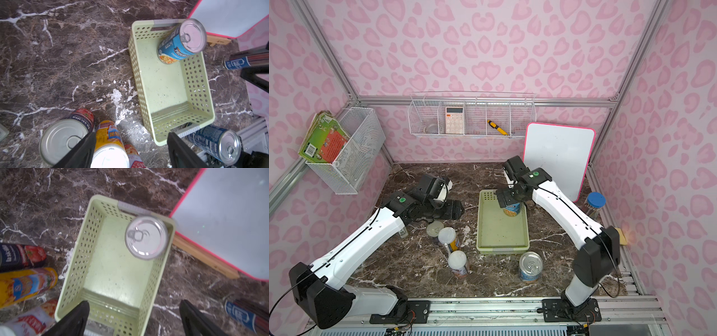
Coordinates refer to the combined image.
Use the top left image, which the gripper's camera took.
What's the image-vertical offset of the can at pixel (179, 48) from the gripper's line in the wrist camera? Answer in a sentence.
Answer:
It's 56 mm up.
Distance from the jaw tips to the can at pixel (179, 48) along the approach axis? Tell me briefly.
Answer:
193 mm in the pointing direction.
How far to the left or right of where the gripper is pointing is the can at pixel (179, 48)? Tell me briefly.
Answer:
123 mm to the right.
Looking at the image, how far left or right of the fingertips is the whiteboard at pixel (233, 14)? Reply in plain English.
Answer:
Roughly 290 mm to the right for the whiteboard at pixel (233, 14).
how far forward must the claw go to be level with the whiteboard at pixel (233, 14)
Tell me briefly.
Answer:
260 mm more.
